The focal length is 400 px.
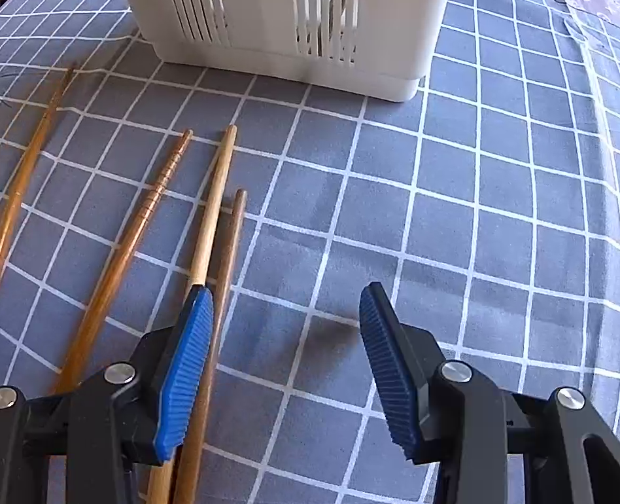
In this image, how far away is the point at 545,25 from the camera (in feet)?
0.622

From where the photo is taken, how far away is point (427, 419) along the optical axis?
72 millimetres

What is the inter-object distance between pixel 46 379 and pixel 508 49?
26.9 cm

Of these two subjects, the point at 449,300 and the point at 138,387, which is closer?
the point at 138,387

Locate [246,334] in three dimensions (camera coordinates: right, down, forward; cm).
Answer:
(-2.1, 2.8, 13.3)

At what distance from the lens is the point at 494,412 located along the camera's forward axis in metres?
0.067

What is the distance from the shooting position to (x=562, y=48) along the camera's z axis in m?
0.182

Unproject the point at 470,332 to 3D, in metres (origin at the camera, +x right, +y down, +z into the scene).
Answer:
(0.056, 0.029, 0.131)

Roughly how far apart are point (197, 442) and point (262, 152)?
4.40 inches

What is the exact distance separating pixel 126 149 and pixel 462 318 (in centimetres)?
15.2

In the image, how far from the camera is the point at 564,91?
0.169 metres

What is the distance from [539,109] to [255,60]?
13.9 centimetres

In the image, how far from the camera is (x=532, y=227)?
14.4 centimetres

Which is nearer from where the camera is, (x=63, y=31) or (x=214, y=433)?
(x=214, y=433)

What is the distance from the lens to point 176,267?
141 millimetres

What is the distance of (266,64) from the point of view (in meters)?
0.163

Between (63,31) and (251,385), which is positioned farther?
(63,31)

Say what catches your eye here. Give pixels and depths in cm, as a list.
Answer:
- checked worktop [546,226]: 14.4 cm
